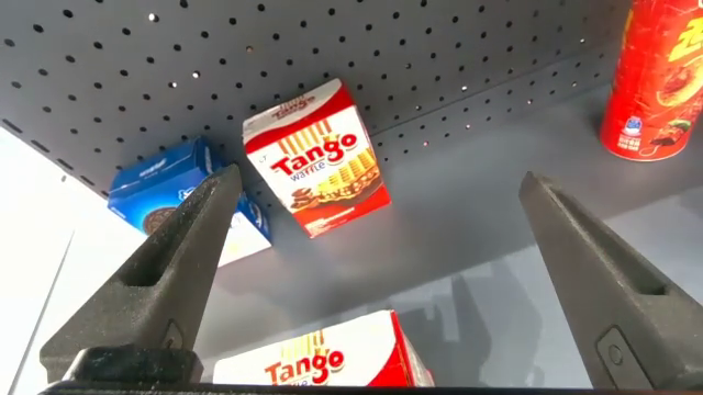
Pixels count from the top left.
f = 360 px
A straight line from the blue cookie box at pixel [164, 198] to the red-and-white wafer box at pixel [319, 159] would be 14.8 cm long.
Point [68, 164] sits 34.5 cm from the camera.
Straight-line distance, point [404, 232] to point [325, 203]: 8.7 cm.
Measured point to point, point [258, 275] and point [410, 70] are 27.0 cm apart.
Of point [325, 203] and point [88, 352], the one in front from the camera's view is point [88, 352].
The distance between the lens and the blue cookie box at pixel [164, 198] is 33.2 cm.
